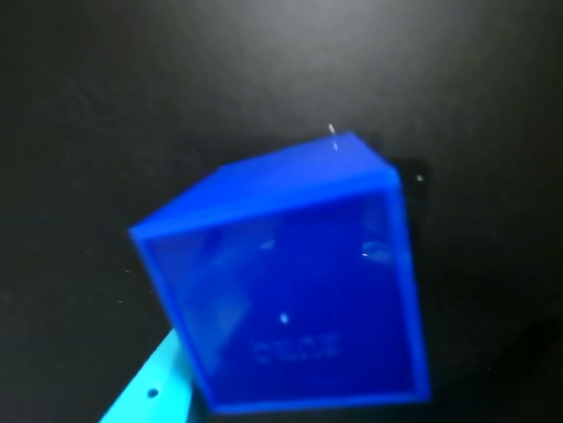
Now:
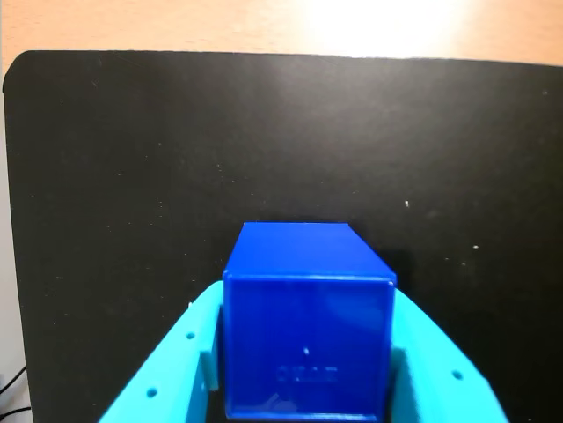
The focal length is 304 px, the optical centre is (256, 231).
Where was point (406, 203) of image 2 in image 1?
moved
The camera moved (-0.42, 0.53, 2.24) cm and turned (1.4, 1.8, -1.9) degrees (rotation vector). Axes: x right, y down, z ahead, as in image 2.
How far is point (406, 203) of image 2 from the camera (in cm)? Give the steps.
Match in image 1: it moved, so can't triangulate
Depth by eye ≈ 14.5 cm
